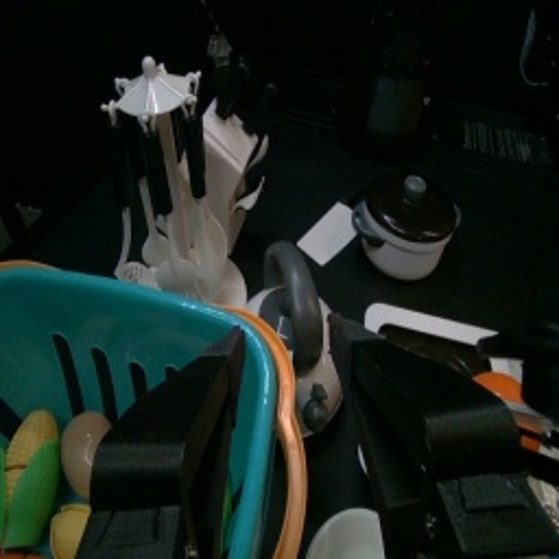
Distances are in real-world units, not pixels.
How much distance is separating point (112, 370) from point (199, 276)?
9.8 centimetres

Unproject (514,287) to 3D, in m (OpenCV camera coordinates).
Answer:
(0.280, 0.004, 0.406)

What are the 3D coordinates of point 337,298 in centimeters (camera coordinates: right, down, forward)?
(6.4, 1.4, 39.0)

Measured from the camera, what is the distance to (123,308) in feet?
0.783

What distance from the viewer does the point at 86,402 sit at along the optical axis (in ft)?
0.932

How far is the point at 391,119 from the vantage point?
0.563 meters

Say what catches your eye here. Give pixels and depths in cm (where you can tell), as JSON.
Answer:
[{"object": "kettle", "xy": [295, 330]}, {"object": "small pot", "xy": [409, 221], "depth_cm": 37.2}, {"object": "white rack", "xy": [175, 186], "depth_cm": 28.6}, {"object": "teal basket", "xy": [260, 361], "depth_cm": 21.1}]

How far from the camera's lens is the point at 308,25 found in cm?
64.4

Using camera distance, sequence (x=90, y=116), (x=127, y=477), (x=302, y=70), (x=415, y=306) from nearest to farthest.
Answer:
(x=127, y=477)
(x=415, y=306)
(x=90, y=116)
(x=302, y=70)

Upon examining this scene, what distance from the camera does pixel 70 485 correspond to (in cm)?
26.2

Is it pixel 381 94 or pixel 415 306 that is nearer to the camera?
pixel 415 306

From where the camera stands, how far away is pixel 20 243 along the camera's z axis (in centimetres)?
41.8

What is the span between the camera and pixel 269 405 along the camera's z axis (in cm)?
19.6

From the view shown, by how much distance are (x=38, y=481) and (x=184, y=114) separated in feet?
0.750

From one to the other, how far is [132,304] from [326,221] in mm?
288

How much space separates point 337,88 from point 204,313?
53.6 centimetres

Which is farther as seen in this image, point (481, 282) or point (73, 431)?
point (481, 282)

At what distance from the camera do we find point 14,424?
0.267 metres
